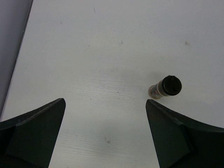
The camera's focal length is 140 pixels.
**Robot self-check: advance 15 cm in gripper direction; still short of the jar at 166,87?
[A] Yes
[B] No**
B

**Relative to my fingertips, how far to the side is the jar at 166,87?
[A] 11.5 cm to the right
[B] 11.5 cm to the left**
A

